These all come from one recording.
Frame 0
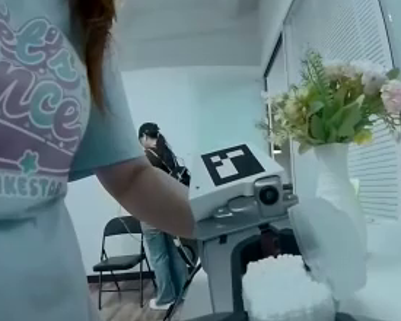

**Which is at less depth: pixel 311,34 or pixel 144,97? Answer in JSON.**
{"value": "pixel 311,34"}

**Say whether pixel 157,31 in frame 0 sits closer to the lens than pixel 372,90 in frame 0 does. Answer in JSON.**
{"value": false}

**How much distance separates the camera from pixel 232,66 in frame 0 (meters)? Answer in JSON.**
{"value_m": 2.68}

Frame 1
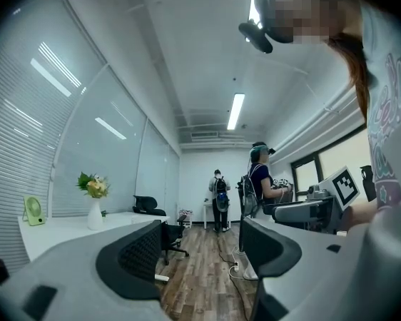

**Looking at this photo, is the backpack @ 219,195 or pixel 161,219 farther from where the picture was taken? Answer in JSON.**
{"value": "backpack @ 219,195"}

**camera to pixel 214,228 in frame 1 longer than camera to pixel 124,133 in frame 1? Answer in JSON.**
{"value": true}

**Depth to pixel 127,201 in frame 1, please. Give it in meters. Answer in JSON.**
{"value_m": 1.20}

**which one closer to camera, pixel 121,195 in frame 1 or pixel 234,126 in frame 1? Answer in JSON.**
{"value": "pixel 121,195 in frame 1"}

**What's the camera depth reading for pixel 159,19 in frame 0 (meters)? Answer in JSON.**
{"value_m": 2.92}

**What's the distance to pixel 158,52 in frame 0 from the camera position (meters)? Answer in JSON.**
{"value_m": 2.89}

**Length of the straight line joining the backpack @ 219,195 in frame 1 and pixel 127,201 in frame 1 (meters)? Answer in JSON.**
{"value_m": 2.02}

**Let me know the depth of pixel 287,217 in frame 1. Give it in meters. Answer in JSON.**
{"value_m": 0.13}

